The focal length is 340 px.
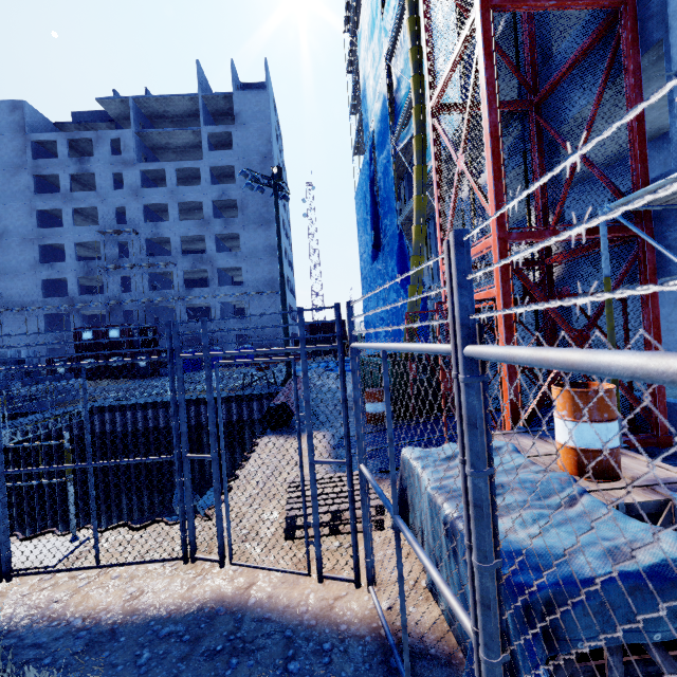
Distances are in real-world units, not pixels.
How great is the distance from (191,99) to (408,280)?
42.1 metres

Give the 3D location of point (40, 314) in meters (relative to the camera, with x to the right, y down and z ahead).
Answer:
(-34.28, -2.74, 38.97)

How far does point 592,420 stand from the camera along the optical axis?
331 centimetres

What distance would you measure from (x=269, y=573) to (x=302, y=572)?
0.40 meters

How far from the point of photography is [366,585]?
10.7ft

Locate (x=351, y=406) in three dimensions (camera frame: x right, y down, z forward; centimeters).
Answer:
(46, 235, 1167)

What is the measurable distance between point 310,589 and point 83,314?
55211mm

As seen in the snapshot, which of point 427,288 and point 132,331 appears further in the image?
point 132,331

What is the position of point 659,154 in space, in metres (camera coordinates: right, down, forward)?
(9.27, -5.30, 9.77)

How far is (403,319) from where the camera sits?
17.2 m

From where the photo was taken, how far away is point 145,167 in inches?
1559

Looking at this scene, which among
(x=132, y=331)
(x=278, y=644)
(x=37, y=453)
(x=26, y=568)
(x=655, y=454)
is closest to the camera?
(x=278, y=644)

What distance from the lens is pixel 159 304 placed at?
39.6 m

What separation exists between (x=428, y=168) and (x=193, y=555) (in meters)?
12.6

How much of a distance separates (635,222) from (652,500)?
17.3 feet

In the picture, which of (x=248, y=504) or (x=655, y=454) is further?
(x=655, y=454)

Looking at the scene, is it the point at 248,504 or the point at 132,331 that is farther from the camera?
the point at 132,331

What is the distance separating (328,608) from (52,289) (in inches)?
2052

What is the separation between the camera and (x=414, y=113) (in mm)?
11312

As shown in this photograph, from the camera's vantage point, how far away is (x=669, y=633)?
6.18 feet

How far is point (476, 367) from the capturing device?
1.14 meters

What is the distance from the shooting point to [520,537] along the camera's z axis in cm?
232

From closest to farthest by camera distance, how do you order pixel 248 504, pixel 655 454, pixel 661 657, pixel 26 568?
pixel 661 657
pixel 26 568
pixel 248 504
pixel 655 454
